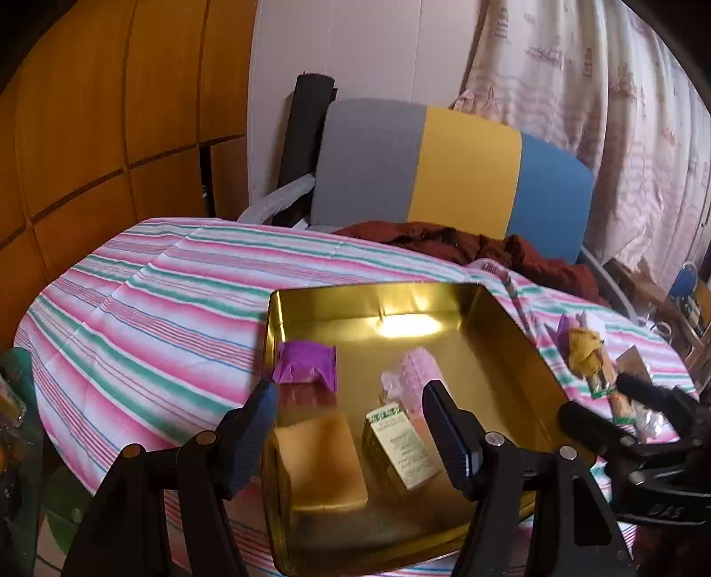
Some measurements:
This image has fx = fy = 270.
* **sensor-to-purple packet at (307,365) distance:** 245 mm
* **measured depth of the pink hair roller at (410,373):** 247 mm
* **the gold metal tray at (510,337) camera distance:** 285 mm
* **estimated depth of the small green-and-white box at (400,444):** 183 mm
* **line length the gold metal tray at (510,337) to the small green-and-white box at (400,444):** 197 mm
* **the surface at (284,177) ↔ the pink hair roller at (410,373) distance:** 1099 mm
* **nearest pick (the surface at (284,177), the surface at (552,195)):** The surface at (552,195)
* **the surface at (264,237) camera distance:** 509 mm
